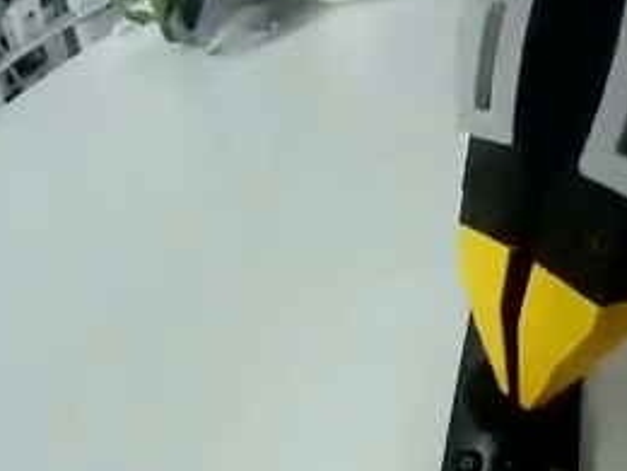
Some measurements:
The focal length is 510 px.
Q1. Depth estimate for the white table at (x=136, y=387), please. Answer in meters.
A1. 0.189 m

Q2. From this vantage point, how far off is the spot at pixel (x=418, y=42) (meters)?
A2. 0.353 m

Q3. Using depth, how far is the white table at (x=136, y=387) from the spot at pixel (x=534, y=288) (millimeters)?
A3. 155 mm

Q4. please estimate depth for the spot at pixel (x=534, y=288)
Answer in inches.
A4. 4.1 in

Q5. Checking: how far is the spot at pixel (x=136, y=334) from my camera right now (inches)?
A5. 8.3 in

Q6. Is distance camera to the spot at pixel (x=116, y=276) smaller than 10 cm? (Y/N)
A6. N

